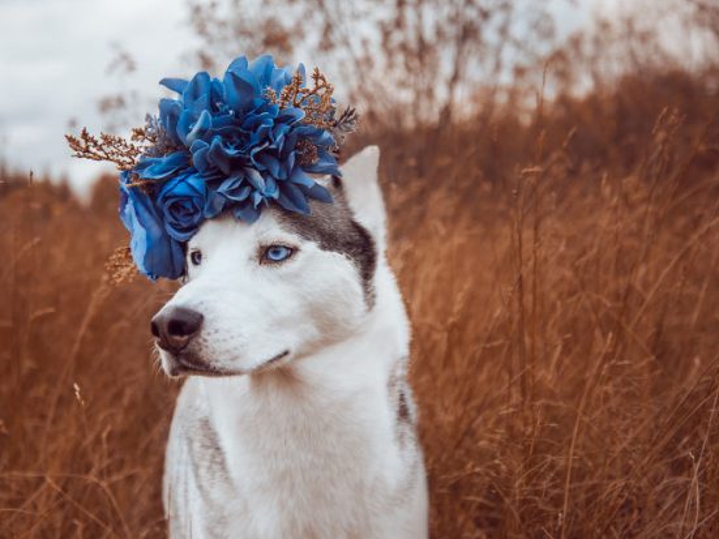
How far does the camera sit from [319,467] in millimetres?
2141

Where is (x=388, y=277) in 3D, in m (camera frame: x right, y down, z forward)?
(0.10, 0.03, 2.42)

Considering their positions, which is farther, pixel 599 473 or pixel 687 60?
pixel 687 60

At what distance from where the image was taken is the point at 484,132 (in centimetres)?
630

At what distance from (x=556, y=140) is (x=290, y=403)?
634 centimetres

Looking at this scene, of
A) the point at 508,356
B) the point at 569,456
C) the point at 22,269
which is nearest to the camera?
the point at 569,456

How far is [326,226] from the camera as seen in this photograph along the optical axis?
218cm

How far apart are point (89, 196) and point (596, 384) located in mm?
8446

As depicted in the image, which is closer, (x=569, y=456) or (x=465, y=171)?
(x=569, y=456)

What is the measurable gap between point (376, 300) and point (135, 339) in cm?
284

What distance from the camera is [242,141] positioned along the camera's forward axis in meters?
2.08

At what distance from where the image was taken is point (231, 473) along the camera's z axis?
221 cm

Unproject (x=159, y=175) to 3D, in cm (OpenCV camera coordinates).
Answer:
(-59, -28, 209)

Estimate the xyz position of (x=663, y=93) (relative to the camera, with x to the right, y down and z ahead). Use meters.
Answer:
(3.42, -1.99, 8.13)

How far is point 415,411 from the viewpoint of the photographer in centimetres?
271

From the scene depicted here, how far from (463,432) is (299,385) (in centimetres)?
104

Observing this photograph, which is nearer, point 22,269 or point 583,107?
point 22,269

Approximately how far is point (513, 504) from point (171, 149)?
1728 mm

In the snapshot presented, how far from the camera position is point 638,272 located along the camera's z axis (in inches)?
125

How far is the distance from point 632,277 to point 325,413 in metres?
1.60

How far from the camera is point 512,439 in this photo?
276 centimetres

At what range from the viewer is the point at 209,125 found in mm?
2047

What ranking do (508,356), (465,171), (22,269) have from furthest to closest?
(465,171) > (22,269) > (508,356)
